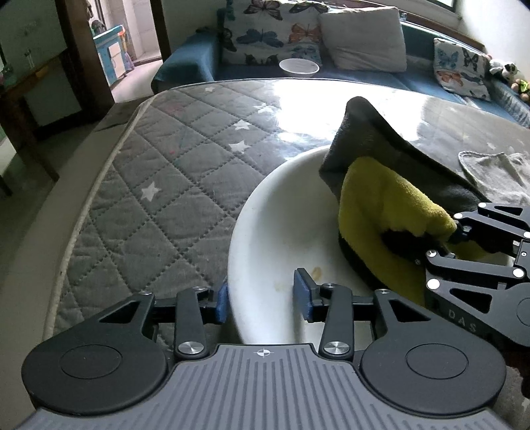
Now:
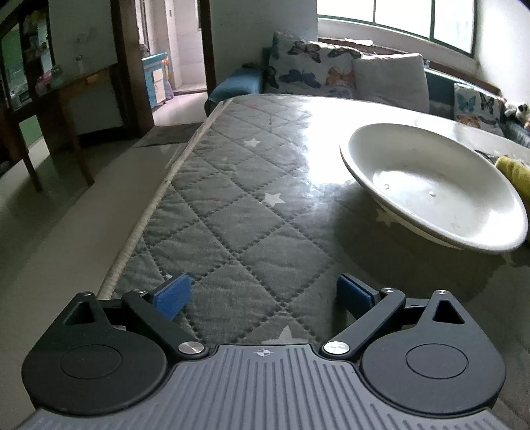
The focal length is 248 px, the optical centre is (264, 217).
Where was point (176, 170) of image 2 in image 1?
[71, 250]
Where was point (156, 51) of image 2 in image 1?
[112, 23]
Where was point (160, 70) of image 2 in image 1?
[116, 44]
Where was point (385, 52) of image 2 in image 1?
[356, 5]
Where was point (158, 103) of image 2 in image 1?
[118, 77]
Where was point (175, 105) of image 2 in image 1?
[137, 76]
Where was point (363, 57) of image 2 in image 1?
[330, 11]
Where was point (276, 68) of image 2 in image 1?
[232, 30]
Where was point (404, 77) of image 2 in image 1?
[377, 31]
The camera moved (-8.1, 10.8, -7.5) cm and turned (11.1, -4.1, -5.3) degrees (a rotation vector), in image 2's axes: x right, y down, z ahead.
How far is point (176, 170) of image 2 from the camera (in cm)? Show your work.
Match in image 1: (71, 250)
Lens distortion: too large to triangulate
Depth by eye ≈ 27.1 cm
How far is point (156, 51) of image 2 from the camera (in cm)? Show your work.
Match in image 1: (112, 23)
Lens distortion: too large to triangulate
Depth by eye ≈ 300.2 cm
